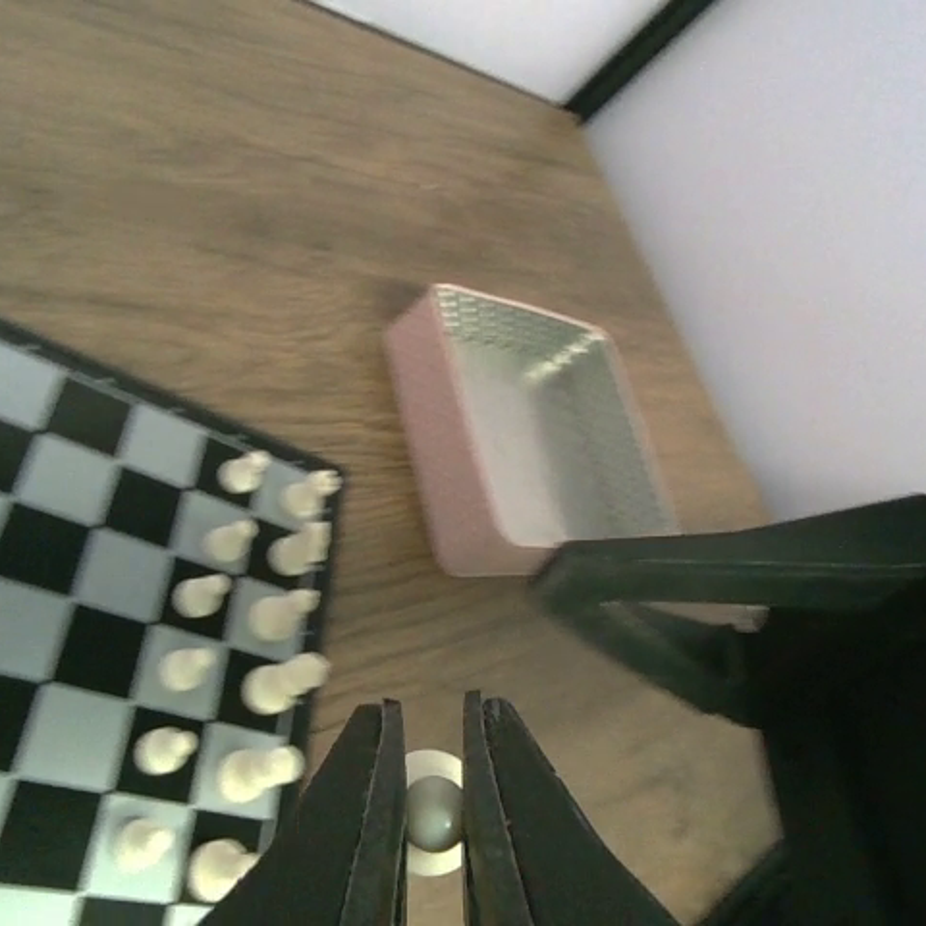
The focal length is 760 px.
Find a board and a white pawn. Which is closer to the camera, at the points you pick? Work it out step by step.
Board: at (12, 500), depth ~ 28.4 cm
White pawn: at (274, 618), depth ~ 33.1 cm
Comparison: 28.4 < 33.1
Closer to the camera: board
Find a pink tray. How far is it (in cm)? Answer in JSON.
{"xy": [531, 454], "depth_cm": 52.3}
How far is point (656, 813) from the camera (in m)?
0.456
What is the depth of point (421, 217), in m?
0.568
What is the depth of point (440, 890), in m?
0.345
